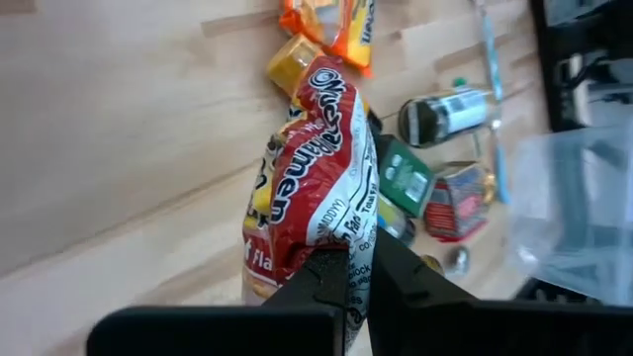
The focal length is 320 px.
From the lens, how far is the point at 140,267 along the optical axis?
236 mm

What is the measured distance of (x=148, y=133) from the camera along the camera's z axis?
0.236 m

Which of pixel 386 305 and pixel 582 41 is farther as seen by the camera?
pixel 582 41

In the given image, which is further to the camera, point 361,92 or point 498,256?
point 498,256

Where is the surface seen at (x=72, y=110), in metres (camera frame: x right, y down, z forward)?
(-0.165, -0.047, 0.212)

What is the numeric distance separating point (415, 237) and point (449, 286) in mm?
351

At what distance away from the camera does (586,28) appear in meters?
0.498

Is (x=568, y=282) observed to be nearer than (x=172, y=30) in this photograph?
No

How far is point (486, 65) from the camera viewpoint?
46.7 centimetres

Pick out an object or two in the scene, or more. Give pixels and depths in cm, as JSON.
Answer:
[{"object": "red ramen packet", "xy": [318, 169], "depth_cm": 8.9}]

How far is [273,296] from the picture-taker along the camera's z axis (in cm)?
6.2

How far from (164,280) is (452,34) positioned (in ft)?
1.440

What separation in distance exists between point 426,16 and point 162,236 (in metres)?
0.384

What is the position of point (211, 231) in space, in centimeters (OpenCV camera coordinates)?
(-8.9, 4.2, 26.2)

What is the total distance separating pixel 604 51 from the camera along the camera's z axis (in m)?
0.502

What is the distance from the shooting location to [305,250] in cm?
8.5

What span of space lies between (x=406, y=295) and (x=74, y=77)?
251 mm

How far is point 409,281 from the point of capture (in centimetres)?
6.6
